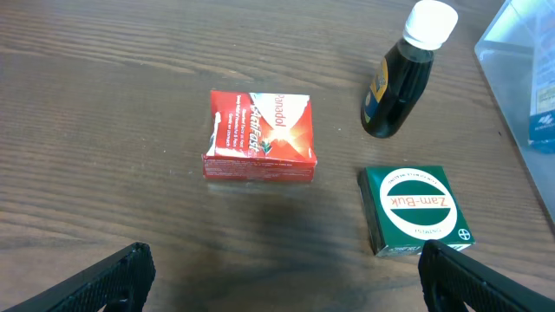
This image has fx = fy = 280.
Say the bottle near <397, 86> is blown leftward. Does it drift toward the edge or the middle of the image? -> The middle.
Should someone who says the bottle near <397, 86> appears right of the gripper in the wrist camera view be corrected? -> No.
